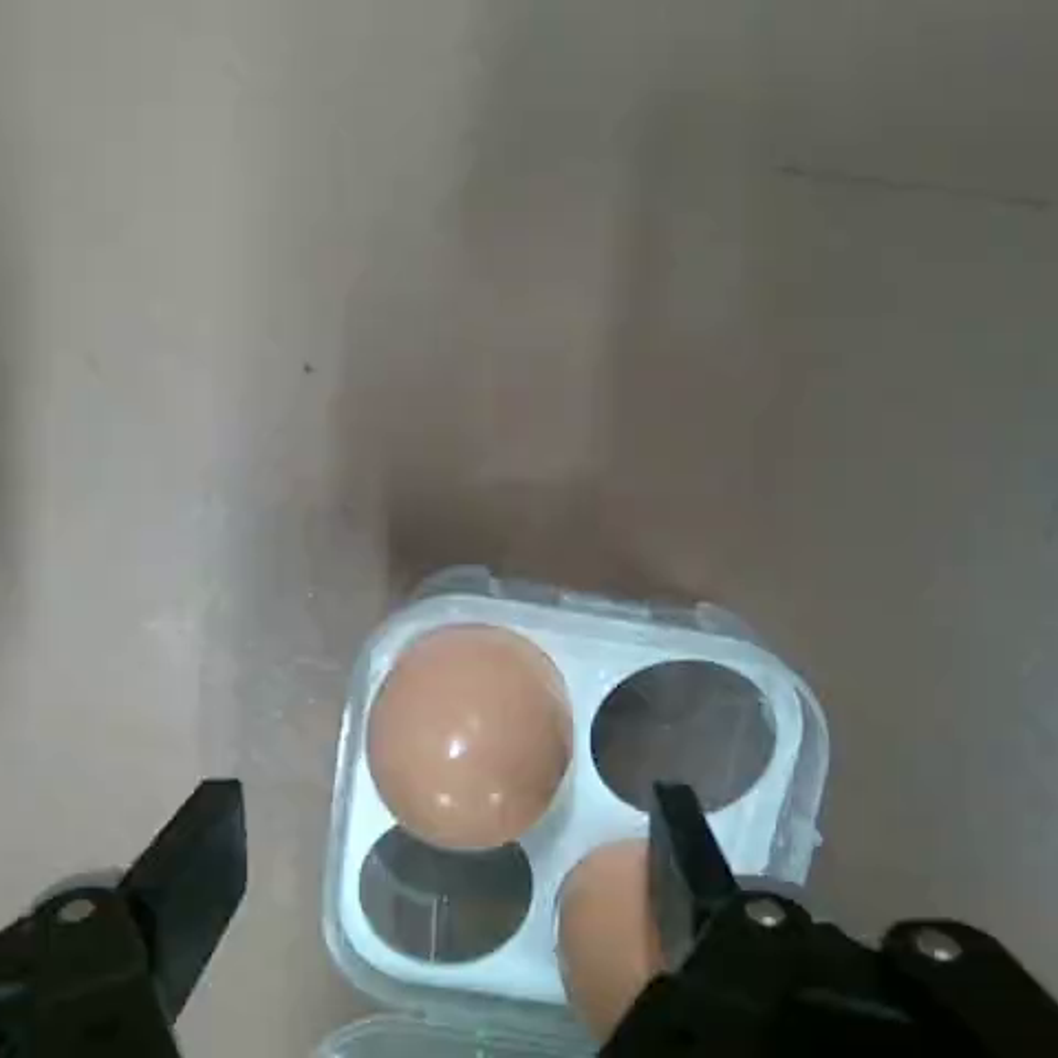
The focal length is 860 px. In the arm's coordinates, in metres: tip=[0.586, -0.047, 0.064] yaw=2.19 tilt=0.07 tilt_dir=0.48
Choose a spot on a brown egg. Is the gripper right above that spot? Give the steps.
Brown egg: pixel (472, 717)
Going straight down, the gripper lands at: (456, 794)
Error right in the picture ≈ 0.003 m
Error up in the picture ≈ 0.013 m
Picture right, in the arm's axes = (cos(yaw), sin(yaw)) = (cos(2.19), sin(2.19)) = (-0.580, 0.814)
Picture up, in the arm's axes = (-sin(yaw), cos(yaw)) = (-0.814, -0.580)
Move = error right * picture right + error up * picture up = 0.003 * (-0.580, 0.814) + 0.013 * (-0.814, -0.580) = (-0.012, -0.005) m
New position = tip + move = (0.586, -0.047) + (-0.012, -0.005) = (0.574, -0.052) m
Length of the move = sqrt((-0.012)^2 + (-0.005)^2) = 0.013 m
Lined up (within 0.02 m)? 0.013 < 0.02, so yes
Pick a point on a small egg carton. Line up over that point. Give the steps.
Small egg carton: pixel (433, 926)
Going straight down, the gripper lands at: (456, 794)
Error right in the picture ≈ -0.009 m
Error up in the picture ≈ -0.055 m
Picture right, in the arm's axes = (cos(yaw), sin(yaw)) = (cos(2.19), sin(2.19)) = (-0.580, 0.814)
Picture up, in the arm's axes = (-sin(yaw), cos(yaw)) = (-0.814, -0.580)
Move = error right * picture right + error up * picture up = -0.009 * (-0.580, 0.814) + (-0.055) * (-0.814, -0.580) = (0.050, 0.025) m
New position = tip + move = (0.586, -0.047) + (0.050, 0.025) = (0.636, -0.022) m
Length of the move = sqrt(0.050^2 + 0.025^2) = 0.056 m
Lined up to begin with (within 0.02 m)? 0.056 >= 0.02, so no
